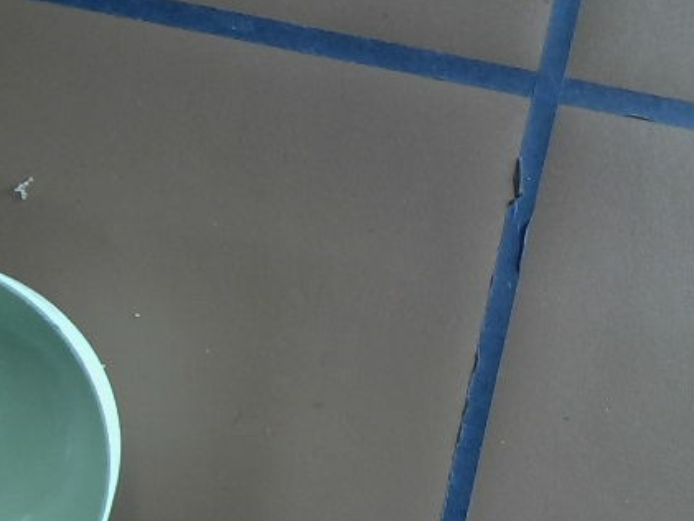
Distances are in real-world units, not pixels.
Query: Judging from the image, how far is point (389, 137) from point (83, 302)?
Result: 14 cm
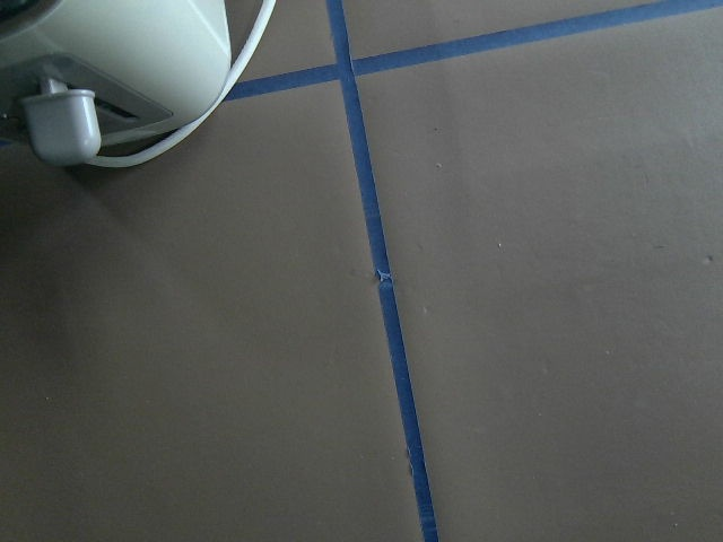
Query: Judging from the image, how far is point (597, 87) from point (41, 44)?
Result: 30 cm
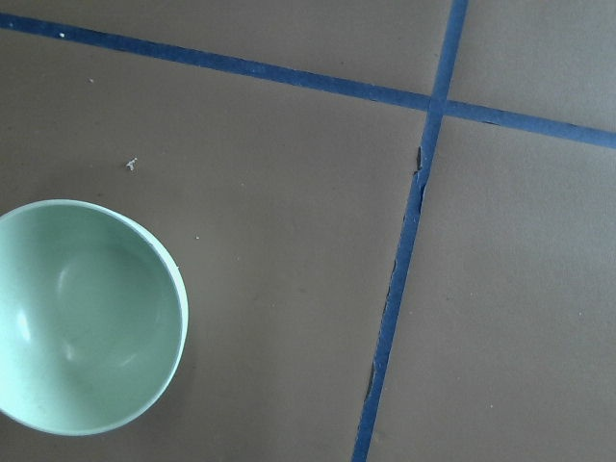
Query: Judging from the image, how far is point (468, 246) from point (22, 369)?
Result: 29 cm
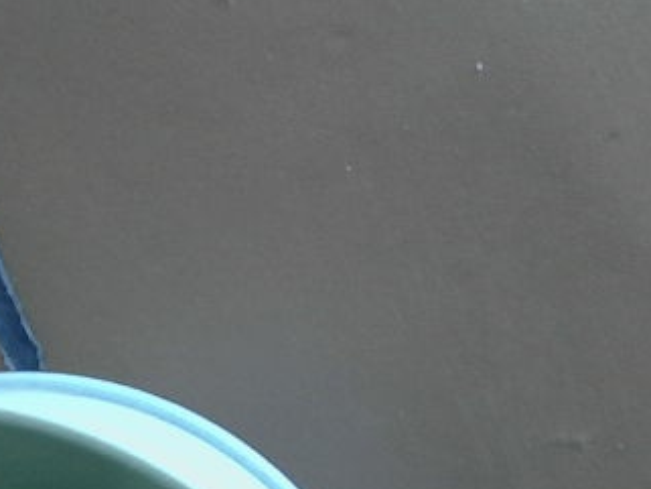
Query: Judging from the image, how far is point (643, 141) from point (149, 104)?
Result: 11 cm
